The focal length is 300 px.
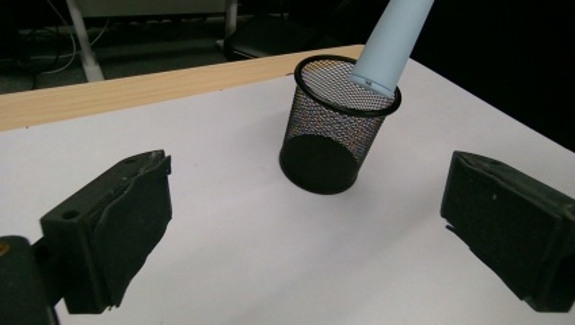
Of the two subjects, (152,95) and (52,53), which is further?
(52,53)

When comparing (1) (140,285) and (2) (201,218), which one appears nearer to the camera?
(1) (140,285)

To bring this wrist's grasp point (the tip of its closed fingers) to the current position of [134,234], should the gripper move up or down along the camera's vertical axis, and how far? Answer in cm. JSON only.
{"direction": "down", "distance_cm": 1.7}

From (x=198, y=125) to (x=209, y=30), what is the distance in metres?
1.92

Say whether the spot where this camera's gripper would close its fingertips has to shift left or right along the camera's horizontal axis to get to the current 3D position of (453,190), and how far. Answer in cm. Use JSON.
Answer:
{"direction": "right", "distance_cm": 3.7}

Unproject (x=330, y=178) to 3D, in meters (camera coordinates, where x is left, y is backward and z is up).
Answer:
(-0.039, -0.269, -0.014)

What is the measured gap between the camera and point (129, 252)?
7.5 cm

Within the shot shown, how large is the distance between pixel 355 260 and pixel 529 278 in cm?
18.4

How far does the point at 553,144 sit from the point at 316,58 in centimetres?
40.8

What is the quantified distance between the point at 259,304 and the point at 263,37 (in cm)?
98.9

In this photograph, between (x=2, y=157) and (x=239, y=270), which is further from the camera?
(x=2, y=157)

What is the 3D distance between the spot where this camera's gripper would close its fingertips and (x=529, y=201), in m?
0.07

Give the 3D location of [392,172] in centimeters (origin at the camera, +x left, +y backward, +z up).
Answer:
(-11.5, -32.3, -1.1)

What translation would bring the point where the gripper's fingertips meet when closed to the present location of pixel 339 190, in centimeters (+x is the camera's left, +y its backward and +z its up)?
(-4.0, -17.3, -2.5)

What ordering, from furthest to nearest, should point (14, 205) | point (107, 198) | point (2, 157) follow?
1. point (2, 157)
2. point (14, 205)
3. point (107, 198)

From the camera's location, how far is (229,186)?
0.886 ft

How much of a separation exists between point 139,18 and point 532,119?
6.739ft

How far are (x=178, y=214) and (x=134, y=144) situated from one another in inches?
3.84

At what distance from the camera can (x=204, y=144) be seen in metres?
0.30

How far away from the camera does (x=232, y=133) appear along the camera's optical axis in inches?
12.68

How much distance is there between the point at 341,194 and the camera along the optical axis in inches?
11.30

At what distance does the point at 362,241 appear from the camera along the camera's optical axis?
0.25 m

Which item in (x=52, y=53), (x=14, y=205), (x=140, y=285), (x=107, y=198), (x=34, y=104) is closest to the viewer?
(x=107, y=198)

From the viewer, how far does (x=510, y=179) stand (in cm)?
6.9

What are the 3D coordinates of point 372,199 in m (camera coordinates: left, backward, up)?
(-0.083, -0.290, -0.036)

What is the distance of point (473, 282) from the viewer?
9.58 inches

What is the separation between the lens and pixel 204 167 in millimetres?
280
